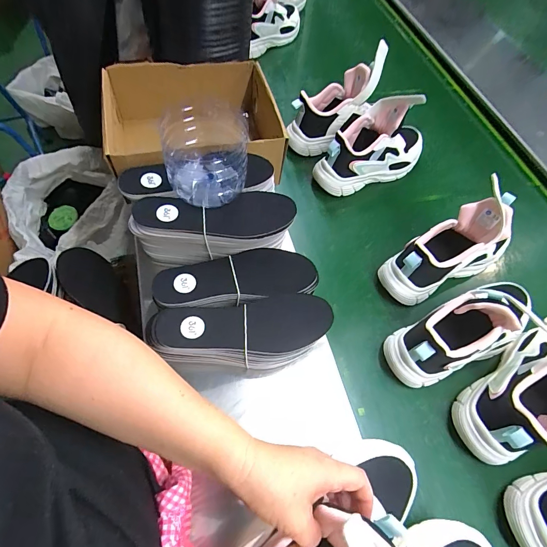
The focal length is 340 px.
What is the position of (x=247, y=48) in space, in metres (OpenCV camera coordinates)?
(-0.048, -0.421, 0.629)

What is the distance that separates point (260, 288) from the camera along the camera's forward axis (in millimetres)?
434

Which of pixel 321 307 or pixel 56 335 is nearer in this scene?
pixel 56 335

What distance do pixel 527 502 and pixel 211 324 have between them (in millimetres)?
415

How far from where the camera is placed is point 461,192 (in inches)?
26.18

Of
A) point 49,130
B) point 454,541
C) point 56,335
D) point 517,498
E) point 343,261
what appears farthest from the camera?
point 49,130

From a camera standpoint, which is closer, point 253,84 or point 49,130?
point 253,84

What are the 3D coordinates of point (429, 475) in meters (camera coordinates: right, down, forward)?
(0.192, 0.249, 0.413)

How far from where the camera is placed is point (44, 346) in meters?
0.23

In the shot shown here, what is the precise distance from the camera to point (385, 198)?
2.147ft

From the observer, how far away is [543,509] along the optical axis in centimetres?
36.7

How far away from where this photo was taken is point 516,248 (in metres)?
0.78

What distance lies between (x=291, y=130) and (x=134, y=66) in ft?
0.94

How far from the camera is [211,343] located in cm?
38.8

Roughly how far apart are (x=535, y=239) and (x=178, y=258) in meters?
0.78

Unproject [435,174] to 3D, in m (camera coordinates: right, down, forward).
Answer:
(0.328, -0.200, 0.678)

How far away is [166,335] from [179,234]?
13.0 cm

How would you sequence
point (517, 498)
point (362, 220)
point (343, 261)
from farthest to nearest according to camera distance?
1. point (362, 220)
2. point (343, 261)
3. point (517, 498)

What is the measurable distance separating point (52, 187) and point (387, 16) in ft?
3.83

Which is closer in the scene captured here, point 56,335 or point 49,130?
point 56,335

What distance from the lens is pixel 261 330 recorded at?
40.7 cm

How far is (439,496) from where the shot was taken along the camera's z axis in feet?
1.31

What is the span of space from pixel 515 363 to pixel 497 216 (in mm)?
202
